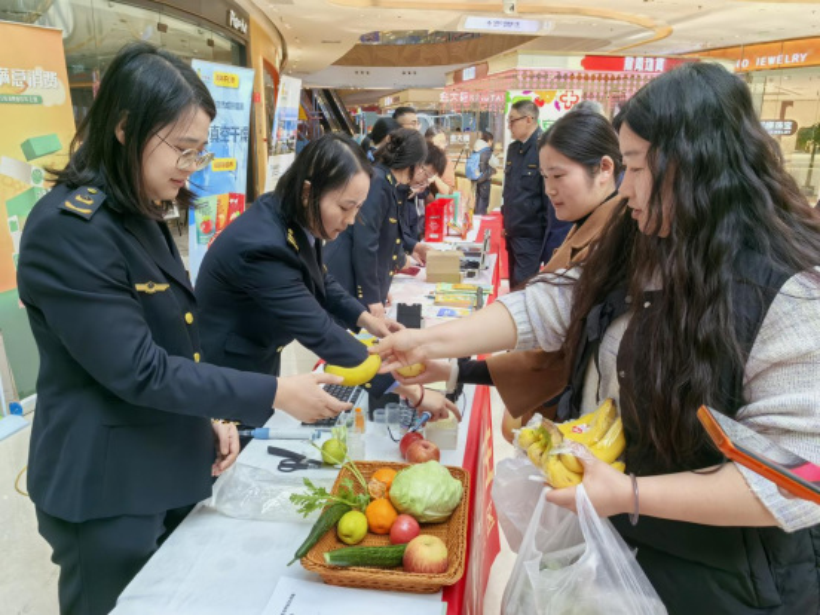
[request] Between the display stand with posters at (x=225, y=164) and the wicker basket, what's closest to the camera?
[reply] The wicker basket.
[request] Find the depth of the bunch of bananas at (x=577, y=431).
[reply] 1.71 m.
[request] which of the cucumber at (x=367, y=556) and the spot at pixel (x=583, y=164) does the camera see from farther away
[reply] The spot at pixel (x=583, y=164).
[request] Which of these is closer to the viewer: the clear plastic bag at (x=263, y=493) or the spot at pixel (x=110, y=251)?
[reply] The spot at pixel (x=110, y=251).
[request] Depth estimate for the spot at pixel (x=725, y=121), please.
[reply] 1.53 m.
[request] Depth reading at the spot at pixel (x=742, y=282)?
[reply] 1.52 m.
